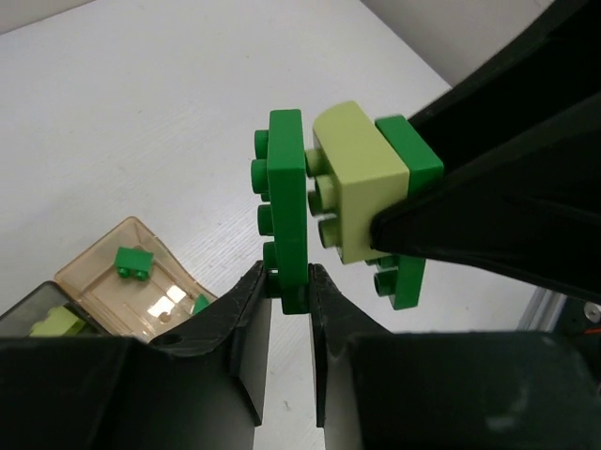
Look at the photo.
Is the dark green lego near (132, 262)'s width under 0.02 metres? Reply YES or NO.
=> NO
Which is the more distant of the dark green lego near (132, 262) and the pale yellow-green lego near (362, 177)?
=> the dark green lego
